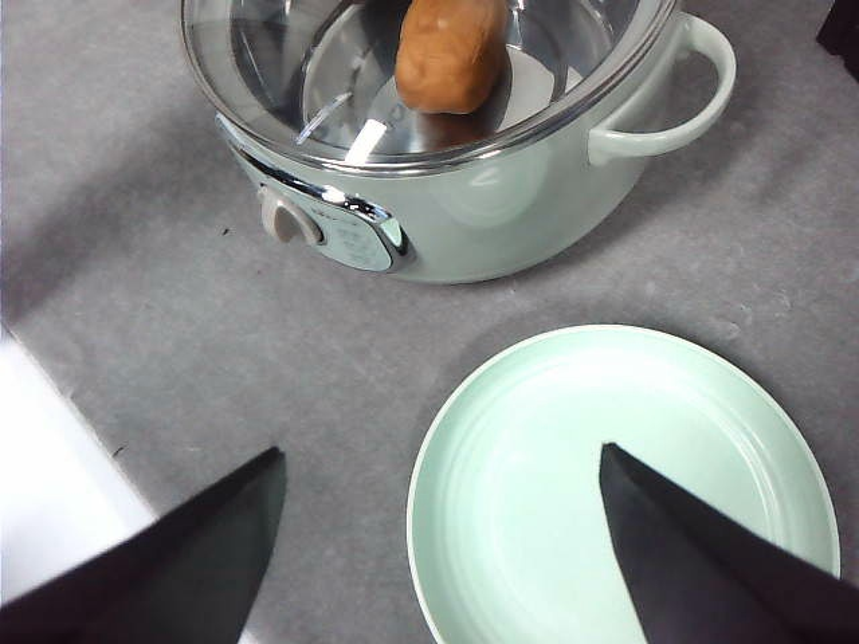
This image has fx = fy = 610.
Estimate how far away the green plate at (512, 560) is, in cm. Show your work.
True size ≈ 19.6 cm
Edges: (408, 549), (791, 422)
Apparent size = √((791 − 408)² + (549 − 422)²) = 404 px
Distance = focal length × true size / apparent size = 610 × 19.6 / 404 = 29.6 cm
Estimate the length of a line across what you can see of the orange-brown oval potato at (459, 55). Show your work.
True size ≈ 6.0 cm
Edges: (398, 53), (504, 58)
Apparent size = √((504 − 398)² + (58 − 53)²) = 106 px
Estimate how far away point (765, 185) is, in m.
0.362
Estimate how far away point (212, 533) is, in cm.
9.1
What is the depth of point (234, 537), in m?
0.098
